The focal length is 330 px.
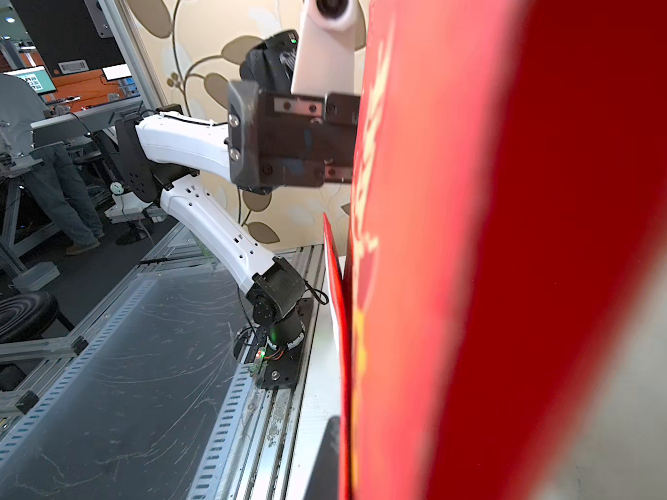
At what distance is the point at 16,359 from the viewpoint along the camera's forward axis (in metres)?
0.761

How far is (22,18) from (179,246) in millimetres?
583

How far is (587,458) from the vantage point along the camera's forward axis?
1.167 feet

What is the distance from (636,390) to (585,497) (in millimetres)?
160

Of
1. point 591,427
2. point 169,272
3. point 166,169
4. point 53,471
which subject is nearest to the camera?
point 591,427

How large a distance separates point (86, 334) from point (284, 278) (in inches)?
21.97

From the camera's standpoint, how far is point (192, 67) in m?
0.715

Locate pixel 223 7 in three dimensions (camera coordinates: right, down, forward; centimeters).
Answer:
(-21.3, -44.2, 65.1)

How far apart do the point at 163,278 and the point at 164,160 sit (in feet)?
1.844

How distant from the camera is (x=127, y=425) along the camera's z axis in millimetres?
549

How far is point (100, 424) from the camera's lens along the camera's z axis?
0.565 metres

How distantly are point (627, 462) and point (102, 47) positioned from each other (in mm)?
1202

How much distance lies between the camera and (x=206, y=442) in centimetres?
49.2

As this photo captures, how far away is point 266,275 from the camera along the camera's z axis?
0.536 meters

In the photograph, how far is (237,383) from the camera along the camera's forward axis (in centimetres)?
56.4

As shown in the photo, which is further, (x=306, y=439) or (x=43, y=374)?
(x=43, y=374)

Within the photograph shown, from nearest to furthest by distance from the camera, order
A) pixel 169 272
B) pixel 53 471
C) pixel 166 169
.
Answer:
pixel 166 169
pixel 53 471
pixel 169 272

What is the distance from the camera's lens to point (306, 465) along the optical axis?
43.0cm

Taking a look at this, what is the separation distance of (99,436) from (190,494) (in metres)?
0.221

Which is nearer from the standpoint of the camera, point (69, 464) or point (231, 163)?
point (231, 163)

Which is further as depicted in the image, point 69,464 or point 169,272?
point 169,272

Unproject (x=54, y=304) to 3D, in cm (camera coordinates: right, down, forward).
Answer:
(-108.7, 19.8, 134.0)

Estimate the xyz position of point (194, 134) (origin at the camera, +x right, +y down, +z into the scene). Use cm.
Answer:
(-16.4, -12.9, 40.1)
